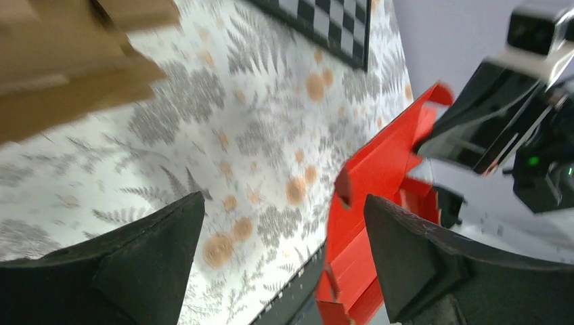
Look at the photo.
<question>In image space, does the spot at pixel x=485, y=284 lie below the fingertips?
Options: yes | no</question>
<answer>yes</answer>
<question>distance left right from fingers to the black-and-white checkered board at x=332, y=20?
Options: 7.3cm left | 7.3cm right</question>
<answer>7.3cm right</answer>
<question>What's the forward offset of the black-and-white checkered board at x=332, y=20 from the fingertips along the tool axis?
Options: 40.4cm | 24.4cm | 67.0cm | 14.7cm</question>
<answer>40.4cm</answer>
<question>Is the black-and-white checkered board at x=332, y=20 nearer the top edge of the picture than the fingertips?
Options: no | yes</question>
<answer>yes</answer>
